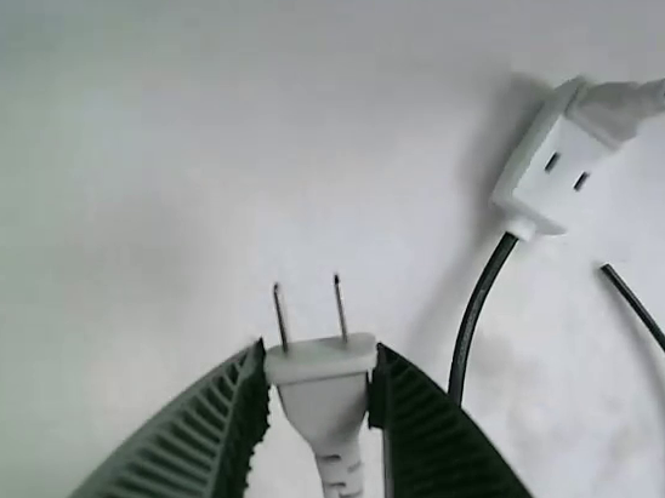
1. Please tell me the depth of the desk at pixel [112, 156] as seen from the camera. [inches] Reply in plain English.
Seen from the camera, the desk at pixel [112, 156] lies at a depth of 8.5 in.
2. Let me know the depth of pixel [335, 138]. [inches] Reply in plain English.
Looking through the camera, pixel [335, 138] is about 8.6 in away.
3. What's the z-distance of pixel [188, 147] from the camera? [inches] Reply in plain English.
Seen from the camera, pixel [188, 147] lies at a depth of 8.5 in.
